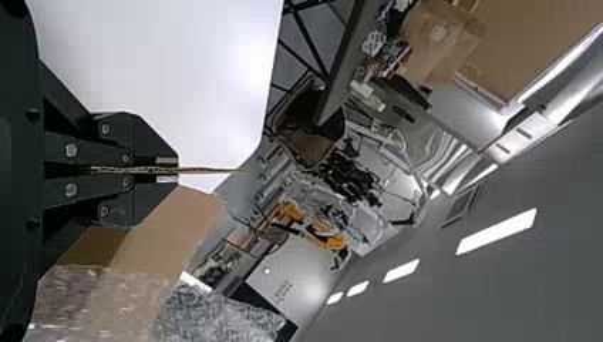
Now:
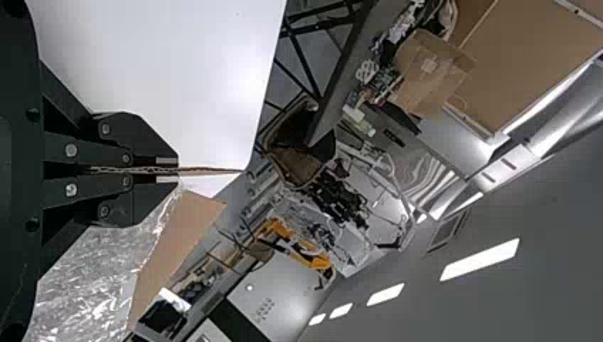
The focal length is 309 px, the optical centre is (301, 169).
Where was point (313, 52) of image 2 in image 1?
[317, 27]
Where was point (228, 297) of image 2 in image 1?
[246, 280]
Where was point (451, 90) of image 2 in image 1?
[462, 58]
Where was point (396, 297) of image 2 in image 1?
[411, 273]
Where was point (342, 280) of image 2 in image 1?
[357, 258]
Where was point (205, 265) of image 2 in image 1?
[222, 251]
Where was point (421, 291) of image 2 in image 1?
[437, 266]
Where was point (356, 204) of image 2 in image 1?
[368, 182]
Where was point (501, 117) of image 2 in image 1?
[515, 84]
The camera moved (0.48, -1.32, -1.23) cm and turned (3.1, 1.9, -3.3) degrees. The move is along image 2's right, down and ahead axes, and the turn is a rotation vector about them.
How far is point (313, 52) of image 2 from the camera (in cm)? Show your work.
Match in image 1: (317, 27)
Lens distortion: small
Without the rotation = (317, 27) rotated by (-3.1, -1.9, 3.3) degrees = (314, 48)
Shift in y = 48 − 52 = -4 px, too small to triangulate
Depth by eye ≈ 273.2 cm
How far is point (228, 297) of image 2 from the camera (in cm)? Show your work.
Match in image 1: (246, 280)
Lens distortion: small
Without the rotation = (246, 280) rotated by (-3.1, -1.9, 3.3) degrees = (227, 296)
Shift in x = 227 − 228 = -1 px, too small to triangulate
Depth by eye ≈ 952.5 cm
